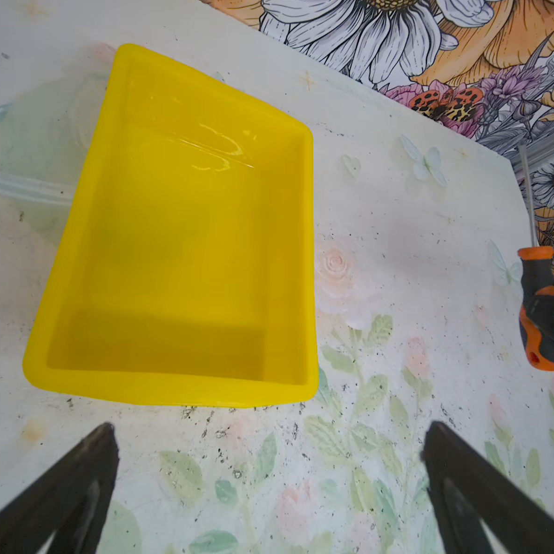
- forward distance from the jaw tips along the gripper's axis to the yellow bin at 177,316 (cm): 16.1
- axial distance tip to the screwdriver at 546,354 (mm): 100
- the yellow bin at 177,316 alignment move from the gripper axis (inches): left by 3.1, down by 2.7
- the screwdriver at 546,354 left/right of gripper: right
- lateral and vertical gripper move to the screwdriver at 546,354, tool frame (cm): right by 18.6, down by 5.8
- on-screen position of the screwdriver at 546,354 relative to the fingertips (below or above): above
